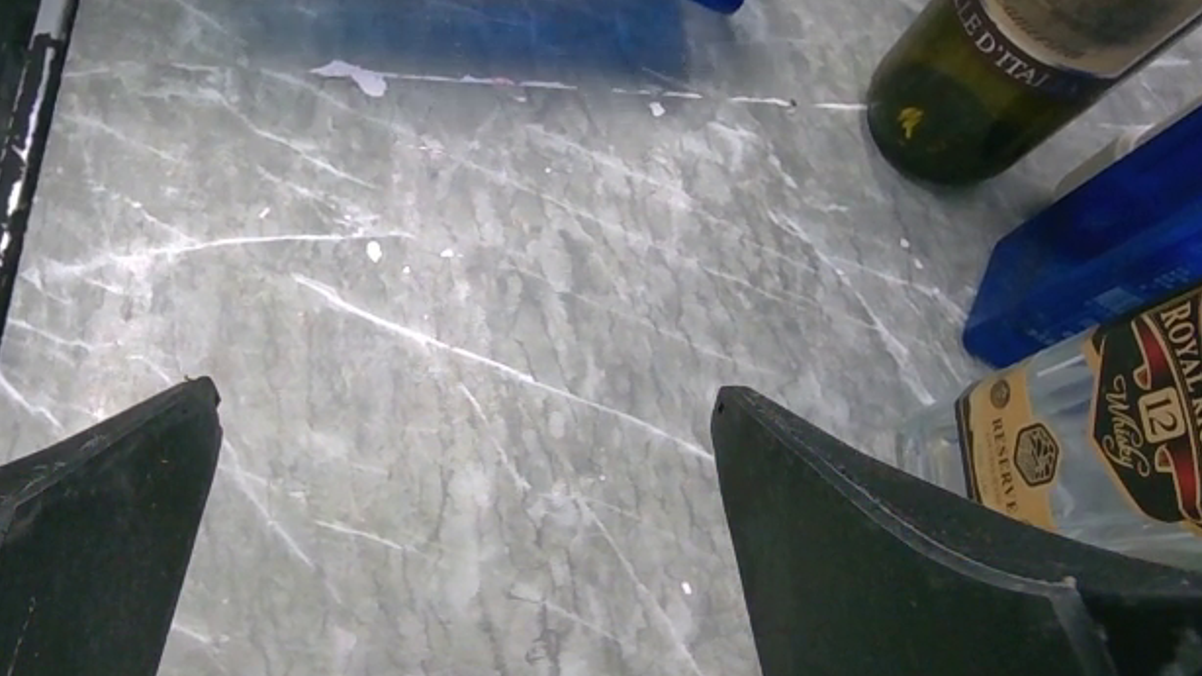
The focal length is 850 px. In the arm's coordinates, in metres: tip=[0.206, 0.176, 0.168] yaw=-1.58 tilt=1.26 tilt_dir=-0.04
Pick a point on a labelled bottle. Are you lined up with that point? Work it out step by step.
Labelled bottle: at (1126, 441)
Spot straight below the gripper: (425, 530)
Gap right in the picture: about 0.180 m
Gap up in the picture: about 0.012 m
Picture right, in the arm's axes = (cos(yaw), sin(yaw)) = (cos(-1.58), sin(-1.58)) = (-0.009, -1.000)
Picture up, in the arm's axes = (-sin(yaw), cos(yaw)) = (1.000, -0.009)
Move = gap right * picture right + gap up * picture up = 0.180 * (-0.009, -1.000) + 0.012 * (1.000, -0.009) = (0.010, -0.180) m
Target = tip + move = (0.206, 0.176) + (0.010, -0.180) = (0.216, -0.004) m
Distance to move = sqrt(0.010^2 + (-0.180)^2) = 0.180 m
Lined up (within 0.02 m)? 0.180 >= 0.02, so no
